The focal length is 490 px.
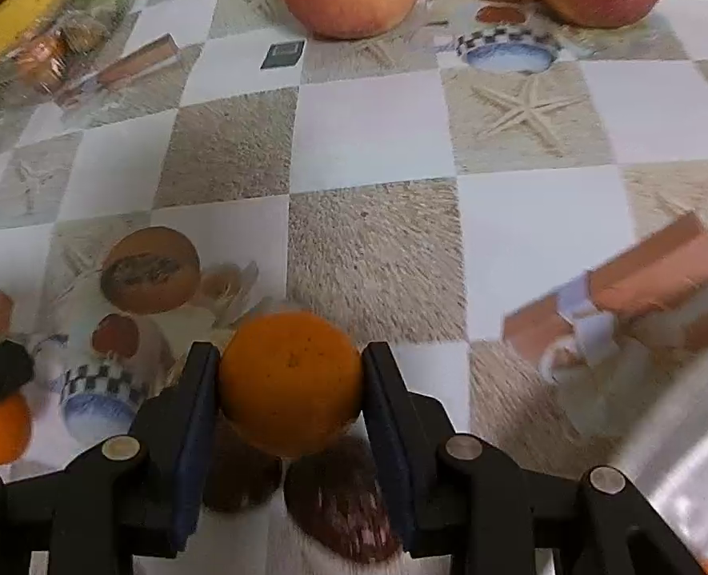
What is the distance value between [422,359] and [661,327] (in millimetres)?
85

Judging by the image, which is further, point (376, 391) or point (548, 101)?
point (548, 101)

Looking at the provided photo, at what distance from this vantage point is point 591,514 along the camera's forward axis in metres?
0.068

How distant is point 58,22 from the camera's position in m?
0.223

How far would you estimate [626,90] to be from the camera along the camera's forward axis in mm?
175

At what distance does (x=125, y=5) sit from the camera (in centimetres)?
27.7

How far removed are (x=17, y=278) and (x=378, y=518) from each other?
21.0cm

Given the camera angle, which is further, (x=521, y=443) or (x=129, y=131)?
(x=129, y=131)

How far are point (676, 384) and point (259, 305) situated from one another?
15.3 centimetres

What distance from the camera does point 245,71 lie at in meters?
0.225

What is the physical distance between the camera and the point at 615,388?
0.475 ft

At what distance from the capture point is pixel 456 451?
82 millimetres

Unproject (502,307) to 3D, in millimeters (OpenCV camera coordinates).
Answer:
(50, 7, 161)

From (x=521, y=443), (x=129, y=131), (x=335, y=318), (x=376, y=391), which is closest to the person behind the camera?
(x=376, y=391)

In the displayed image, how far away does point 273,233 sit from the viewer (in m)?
0.187

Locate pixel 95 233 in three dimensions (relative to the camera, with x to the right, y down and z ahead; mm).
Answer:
(-121, -24, 208)

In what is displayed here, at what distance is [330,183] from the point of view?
18.8 centimetres

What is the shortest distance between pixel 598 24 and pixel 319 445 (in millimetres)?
215

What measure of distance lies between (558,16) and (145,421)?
243mm

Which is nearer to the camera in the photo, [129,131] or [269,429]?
[269,429]

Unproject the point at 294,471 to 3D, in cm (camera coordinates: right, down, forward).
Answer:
(-1.6, 5.5, 13.9)

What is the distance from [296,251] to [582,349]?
0.109 metres

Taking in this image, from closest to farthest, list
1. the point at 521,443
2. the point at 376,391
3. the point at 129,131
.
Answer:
the point at 376,391 < the point at 521,443 < the point at 129,131
